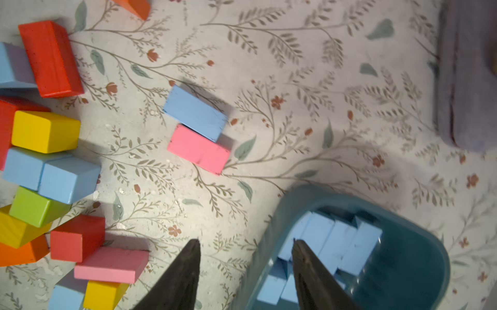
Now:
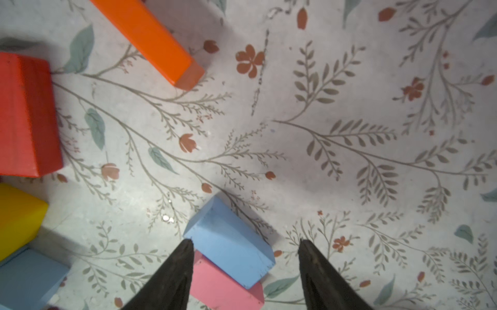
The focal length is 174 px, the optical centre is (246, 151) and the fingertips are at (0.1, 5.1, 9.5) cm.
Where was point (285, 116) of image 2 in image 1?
[206, 19]
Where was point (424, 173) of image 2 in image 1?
[315, 31]
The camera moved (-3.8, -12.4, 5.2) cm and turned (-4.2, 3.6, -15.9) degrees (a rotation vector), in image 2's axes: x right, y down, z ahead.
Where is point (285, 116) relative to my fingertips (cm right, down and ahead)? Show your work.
Match in image 1: (206, 19)
Lens distortion: small
Corrected for the turn = (206, 19) rotated by (4.2, -3.6, 15.9) degrees = (234, -12)
Shift in y = -12 − 116 = -128 px
Pixels from centre = -12 − 151 = -163 px
Depth = (focal length × move down − pixels from centre × move ahead) / shift = (174 × (-12.4) − (-163) × 5.2) / (-128) = (-2157.6 − (-847.6)) / (-128) = -1310 / (-128) = 10.2 cm
Right of the camera ≈ 2.3 cm
Down from the camera ≈ -1.9 cm
Offset = (right, down, depth) − fingertips = (2.3, -1.9, 10.2) − (0.1, 5.1, 9.5) = (2.2, -7.0, 0.7) cm
Between the fingers? no
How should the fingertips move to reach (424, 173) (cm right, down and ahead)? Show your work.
Match in image 1: (315, 31)
Lens distortion: small, but non-square pixels can throw off triangulation
Depth by eye ≈ 12.7 cm
Right of the camera = (x − centre x) × depth / focal length = (424 − 246) × 12.7 / 174 = 13.0 cm
Down from the camera = (y − centre y) × depth / focal length = (173 − 151) × 12.7 / 174 = 1.6 cm
Offset = (right, down, depth) − fingertips = (13.0, 1.6, 12.7) − (0.1, 5.1, 9.5) = (12.9, -3.5, 3.2) cm
Between the fingers? no
